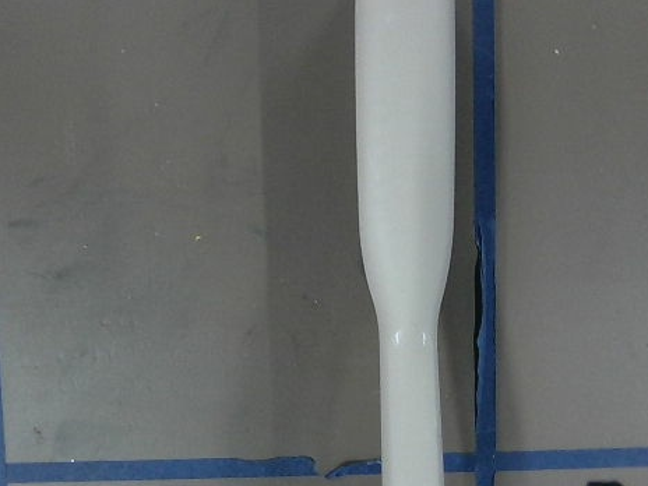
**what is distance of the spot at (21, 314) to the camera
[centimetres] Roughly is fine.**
Along the camera's viewing axis, the spot at (21, 314) is 31 cm out.

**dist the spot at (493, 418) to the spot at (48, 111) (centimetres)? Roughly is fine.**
The distance separating the spot at (493, 418) and the spot at (48, 111) is roughly 26 cm.

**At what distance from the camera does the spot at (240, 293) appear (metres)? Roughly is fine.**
Looking through the camera, the spot at (240, 293) is about 0.31 m away.

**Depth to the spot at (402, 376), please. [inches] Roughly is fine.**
Relative to the camera, the spot at (402, 376) sits at a depth of 10 in.

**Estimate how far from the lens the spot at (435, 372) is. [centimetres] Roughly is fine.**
From the viewpoint of this photo, the spot at (435, 372) is 25 cm away.

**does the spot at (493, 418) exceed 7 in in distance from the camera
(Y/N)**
Y

